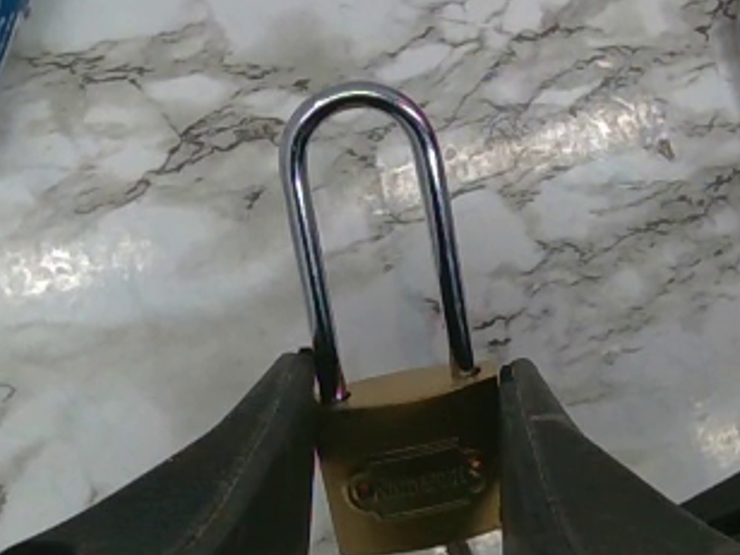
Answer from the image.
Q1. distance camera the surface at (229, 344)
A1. 27 centimeters

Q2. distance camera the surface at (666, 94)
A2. 30 centimeters

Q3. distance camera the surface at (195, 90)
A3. 27 centimeters

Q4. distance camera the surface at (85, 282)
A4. 27 centimeters

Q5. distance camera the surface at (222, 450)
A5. 10 centimeters

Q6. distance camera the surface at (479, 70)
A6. 29 centimeters

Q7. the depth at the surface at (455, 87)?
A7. 29 centimeters

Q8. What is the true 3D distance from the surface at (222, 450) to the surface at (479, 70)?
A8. 21 centimeters

